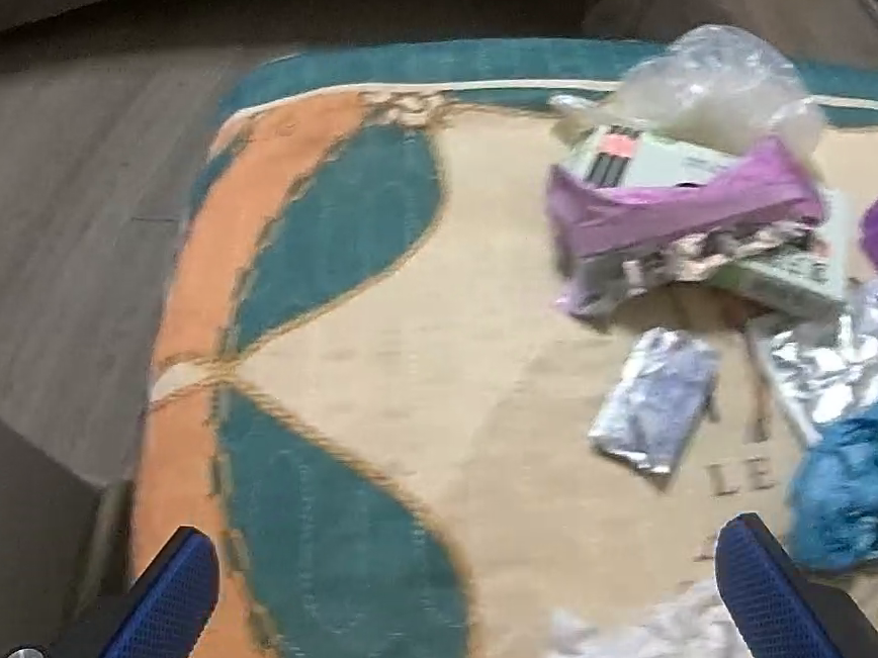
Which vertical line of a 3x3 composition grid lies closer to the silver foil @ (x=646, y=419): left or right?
right
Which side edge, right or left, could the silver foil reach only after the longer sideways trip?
left
